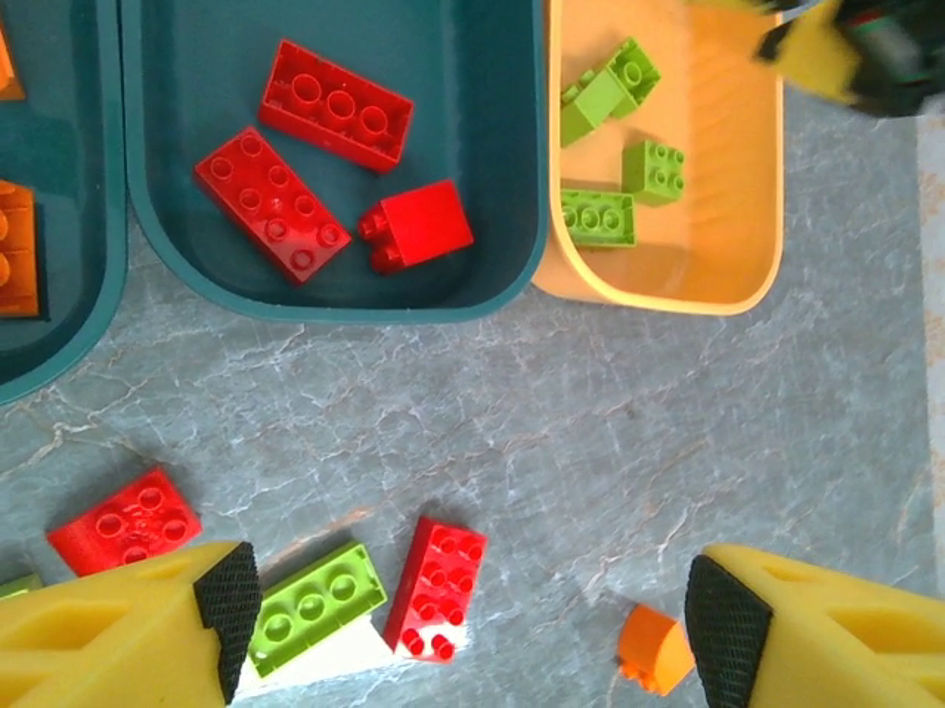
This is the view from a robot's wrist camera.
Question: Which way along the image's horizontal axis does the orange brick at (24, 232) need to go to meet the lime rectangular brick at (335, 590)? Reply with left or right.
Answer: Right.

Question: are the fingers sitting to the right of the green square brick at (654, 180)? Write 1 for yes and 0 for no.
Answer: 0

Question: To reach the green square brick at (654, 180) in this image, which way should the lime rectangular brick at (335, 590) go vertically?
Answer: Up.

